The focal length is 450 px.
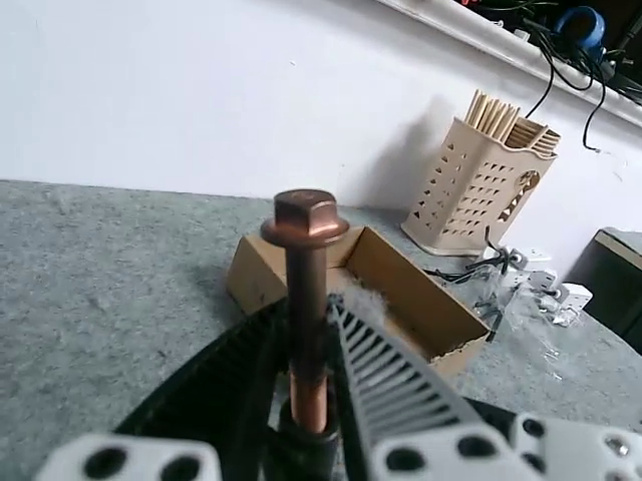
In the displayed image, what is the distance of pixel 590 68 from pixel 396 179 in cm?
40.1

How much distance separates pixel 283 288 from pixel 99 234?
16.7 cm

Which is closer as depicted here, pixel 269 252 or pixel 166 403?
pixel 166 403

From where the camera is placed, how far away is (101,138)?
0.404 metres

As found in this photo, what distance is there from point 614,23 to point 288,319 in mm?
1095

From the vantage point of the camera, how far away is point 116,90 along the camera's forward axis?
15.28 inches

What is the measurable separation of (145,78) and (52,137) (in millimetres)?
93

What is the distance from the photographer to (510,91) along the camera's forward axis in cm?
67.0

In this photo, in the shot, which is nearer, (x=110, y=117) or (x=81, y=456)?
(x=81, y=456)

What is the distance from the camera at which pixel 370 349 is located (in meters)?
0.103

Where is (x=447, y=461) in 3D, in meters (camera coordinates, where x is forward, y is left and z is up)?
(0.070, -0.020, -0.034)

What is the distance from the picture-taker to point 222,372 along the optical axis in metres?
0.099

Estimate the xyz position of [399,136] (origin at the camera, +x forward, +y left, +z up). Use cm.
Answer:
(60.0, -10.5, 13.8)

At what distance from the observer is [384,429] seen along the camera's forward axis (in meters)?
0.080

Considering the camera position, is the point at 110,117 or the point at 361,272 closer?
the point at 110,117

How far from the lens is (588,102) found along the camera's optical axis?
0.797m

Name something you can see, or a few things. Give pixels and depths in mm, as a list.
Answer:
- beige perforated holder (487, 175): 565 mm
- bolt (304, 281): 105 mm

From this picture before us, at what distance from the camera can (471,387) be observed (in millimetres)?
376
